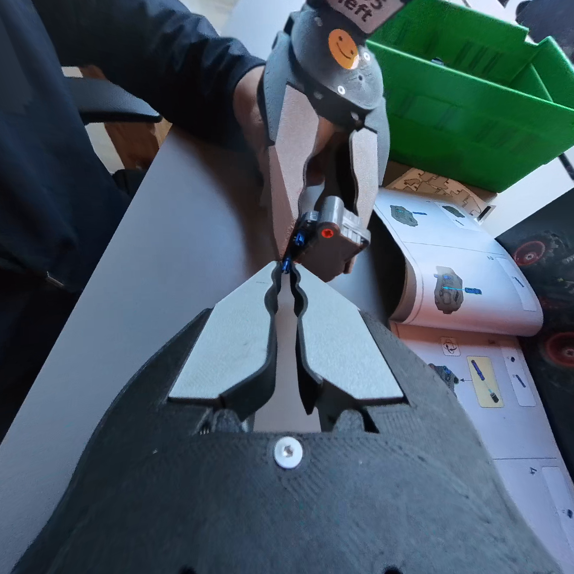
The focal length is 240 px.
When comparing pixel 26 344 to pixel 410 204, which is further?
pixel 410 204

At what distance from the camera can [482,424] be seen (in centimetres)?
18.6

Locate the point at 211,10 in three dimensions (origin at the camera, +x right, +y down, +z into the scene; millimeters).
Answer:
(-669, -2454, 2133)

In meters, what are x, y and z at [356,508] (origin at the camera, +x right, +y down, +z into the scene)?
(0.012, 0.039, 0.042)

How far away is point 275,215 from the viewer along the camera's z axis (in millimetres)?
142

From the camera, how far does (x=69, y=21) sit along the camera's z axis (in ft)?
0.74

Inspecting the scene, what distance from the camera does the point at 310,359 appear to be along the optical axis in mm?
75

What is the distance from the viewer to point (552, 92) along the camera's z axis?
30.1cm

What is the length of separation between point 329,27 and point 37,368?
14.37 inches

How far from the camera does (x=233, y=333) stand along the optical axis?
0.08 meters

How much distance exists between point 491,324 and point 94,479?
256 millimetres

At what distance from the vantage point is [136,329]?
0.580 ft

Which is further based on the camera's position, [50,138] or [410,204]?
[410,204]

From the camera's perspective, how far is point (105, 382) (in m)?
0.16

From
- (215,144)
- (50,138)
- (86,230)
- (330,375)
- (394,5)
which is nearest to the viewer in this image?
(330,375)

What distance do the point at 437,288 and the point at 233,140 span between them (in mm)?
252

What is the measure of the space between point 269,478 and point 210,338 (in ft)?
0.15
